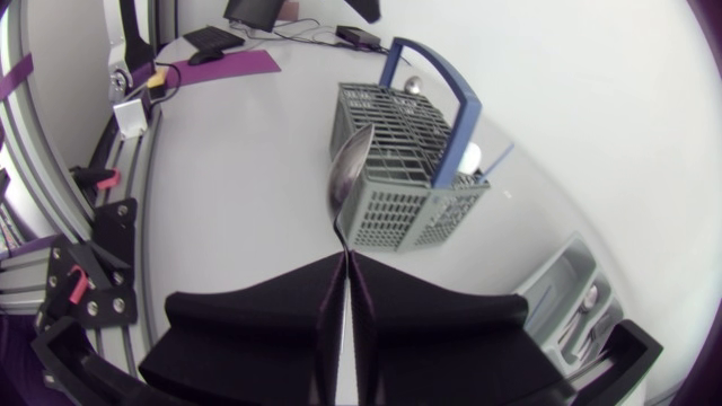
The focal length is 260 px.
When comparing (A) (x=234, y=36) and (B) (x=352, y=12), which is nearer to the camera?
(A) (x=234, y=36)

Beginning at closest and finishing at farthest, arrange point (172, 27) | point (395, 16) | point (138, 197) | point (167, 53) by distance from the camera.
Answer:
point (138, 197)
point (167, 53)
point (395, 16)
point (172, 27)

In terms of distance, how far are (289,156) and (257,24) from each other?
788mm

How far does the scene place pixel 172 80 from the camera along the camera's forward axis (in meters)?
0.541

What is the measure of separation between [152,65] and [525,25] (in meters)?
0.909

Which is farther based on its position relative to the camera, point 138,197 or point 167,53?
point 167,53

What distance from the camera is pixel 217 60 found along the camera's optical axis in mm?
672

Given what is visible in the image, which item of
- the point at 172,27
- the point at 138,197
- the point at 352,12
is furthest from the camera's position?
the point at 172,27

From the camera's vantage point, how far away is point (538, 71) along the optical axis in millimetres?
524

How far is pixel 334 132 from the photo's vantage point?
0.384 m

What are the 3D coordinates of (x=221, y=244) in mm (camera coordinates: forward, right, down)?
(275, -154, 65)

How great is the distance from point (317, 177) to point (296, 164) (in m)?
0.044

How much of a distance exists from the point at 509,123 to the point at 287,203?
2.295 ft

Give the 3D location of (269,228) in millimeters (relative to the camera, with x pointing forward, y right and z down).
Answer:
(306, -102, 48)

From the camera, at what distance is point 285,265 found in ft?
0.907

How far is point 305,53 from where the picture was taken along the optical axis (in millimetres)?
824

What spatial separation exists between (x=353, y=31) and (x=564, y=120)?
0.961m

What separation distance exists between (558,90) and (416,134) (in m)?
0.561

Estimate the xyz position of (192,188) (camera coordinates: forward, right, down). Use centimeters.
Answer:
(32.0, -22.8, -0.2)

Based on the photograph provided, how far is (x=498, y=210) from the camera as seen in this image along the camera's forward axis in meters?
0.417

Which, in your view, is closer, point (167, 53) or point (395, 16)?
point (167, 53)

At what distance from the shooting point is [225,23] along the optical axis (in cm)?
117.4

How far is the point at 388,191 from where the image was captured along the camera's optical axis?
22.5 cm
